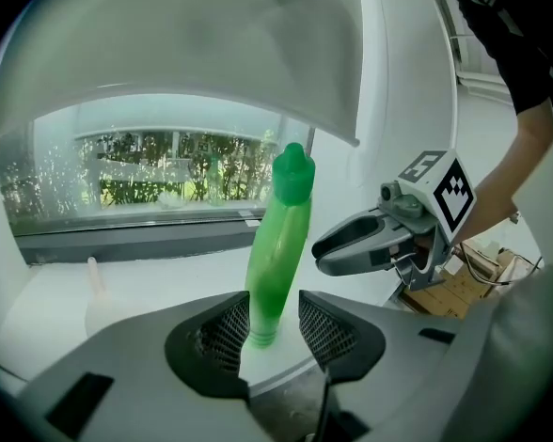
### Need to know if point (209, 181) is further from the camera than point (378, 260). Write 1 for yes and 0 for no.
1

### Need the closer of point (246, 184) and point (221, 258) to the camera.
Checking point (246, 184) against point (221, 258), the one with less depth is point (221, 258).

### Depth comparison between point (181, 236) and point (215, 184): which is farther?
Between point (215, 184) and point (181, 236), the one that lies farther from the camera is point (215, 184).

